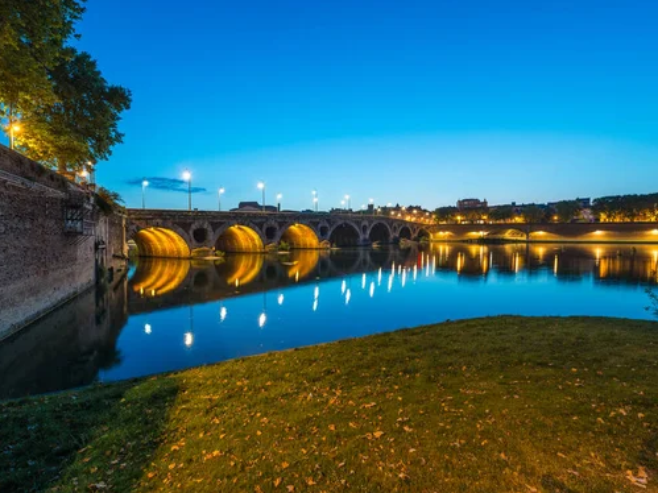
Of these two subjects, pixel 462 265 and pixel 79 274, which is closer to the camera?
pixel 79 274

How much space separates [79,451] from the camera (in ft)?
24.5

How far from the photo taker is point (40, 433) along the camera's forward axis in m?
8.23

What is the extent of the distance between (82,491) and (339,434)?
14.6 feet

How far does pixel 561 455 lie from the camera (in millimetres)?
6175

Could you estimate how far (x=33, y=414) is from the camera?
9184 mm

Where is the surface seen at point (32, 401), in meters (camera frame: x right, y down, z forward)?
(-8.55, 4.45, 10.61)

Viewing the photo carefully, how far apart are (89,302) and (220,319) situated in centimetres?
1035

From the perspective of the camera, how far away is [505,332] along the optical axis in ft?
49.4

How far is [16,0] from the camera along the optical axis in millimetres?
18261

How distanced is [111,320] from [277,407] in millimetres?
19314

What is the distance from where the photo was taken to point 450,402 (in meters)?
8.40

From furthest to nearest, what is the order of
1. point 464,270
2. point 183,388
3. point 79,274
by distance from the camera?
point 464,270 → point 79,274 → point 183,388

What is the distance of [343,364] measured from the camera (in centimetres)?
1217

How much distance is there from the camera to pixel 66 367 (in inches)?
637

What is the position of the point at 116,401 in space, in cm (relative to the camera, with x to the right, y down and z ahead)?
(-582, 423, 1018)

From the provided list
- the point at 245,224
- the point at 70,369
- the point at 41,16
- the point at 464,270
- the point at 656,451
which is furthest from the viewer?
the point at 245,224

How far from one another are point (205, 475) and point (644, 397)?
869cm

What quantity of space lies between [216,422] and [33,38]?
2380cm

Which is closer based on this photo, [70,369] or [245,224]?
[70,369]

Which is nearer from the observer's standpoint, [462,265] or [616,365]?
[616,365]

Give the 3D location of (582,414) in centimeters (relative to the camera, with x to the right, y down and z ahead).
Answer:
(480, 320, 744)

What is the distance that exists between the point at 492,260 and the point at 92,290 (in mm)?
62723
